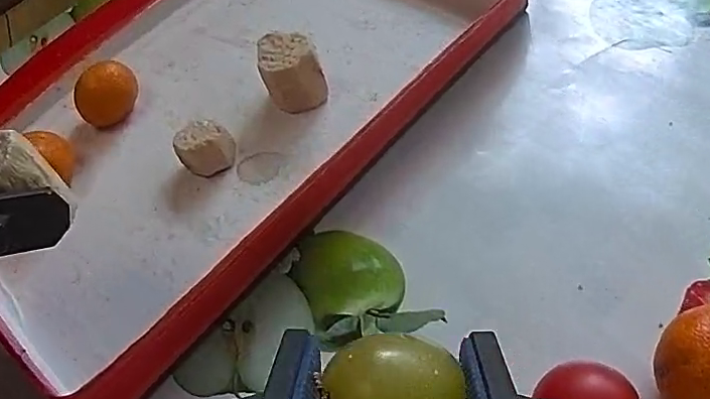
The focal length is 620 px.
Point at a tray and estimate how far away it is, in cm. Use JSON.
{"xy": [399, 6], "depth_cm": 33.9}
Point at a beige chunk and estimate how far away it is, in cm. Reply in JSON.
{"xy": [287, 60], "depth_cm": 27.2}
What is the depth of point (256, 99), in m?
0.30
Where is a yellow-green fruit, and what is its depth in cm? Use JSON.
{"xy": [394, 393], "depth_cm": 10.5}
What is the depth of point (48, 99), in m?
0.33
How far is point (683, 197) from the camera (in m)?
0.23
